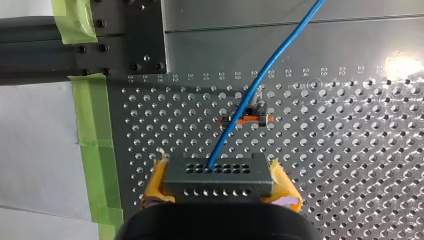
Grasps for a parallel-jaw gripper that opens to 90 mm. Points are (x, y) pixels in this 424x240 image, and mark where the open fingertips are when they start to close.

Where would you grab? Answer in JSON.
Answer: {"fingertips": [[220, 103], [280, 96]]}

